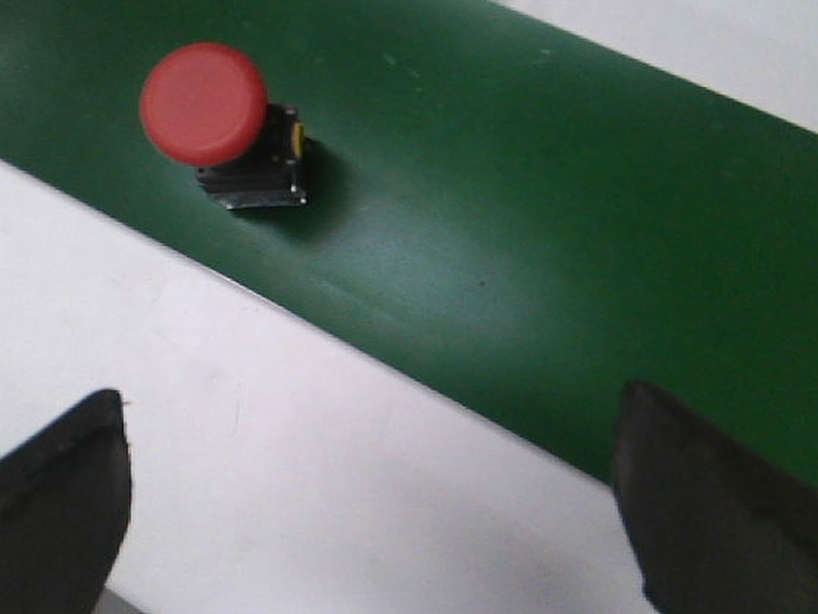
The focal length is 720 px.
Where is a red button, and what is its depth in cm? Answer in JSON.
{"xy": [203, 99], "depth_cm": 21.1}
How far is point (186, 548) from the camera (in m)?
0.33
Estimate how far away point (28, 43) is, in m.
0.31
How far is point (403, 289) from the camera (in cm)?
27.0
